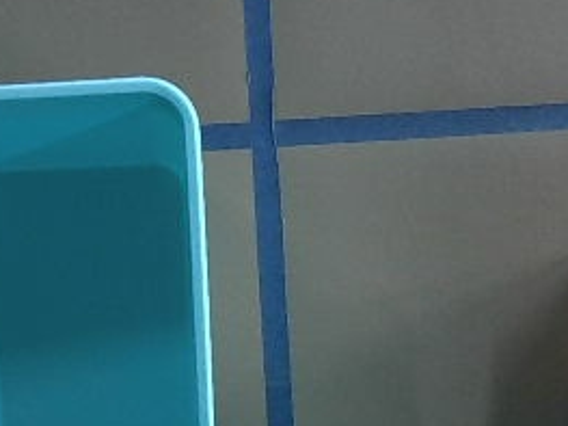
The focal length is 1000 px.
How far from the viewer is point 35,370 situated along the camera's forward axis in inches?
14.54

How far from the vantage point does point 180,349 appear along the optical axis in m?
0.372

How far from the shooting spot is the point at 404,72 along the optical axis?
38.4cm

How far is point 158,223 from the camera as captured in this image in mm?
375

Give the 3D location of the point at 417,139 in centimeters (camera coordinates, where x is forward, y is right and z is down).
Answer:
(38.2, 5.0, -2.7)

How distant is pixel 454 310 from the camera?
0.378 metres

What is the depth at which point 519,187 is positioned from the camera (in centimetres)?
38.2

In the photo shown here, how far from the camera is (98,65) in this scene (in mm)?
379

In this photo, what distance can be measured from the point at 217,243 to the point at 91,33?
3.56 inches

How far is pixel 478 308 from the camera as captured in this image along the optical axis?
1.242ft

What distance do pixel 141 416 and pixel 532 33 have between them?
0.204 m

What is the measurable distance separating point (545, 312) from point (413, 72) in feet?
0.336

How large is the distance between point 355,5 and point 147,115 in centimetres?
11.6

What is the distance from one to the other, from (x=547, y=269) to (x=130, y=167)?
0.160m

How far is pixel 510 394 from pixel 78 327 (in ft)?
0.539

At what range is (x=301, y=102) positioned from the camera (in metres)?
0.382

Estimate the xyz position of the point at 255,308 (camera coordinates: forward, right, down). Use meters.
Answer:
(0.375, -0.011, 0.036)

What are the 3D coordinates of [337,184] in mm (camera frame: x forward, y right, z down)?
(380, 20, -10)
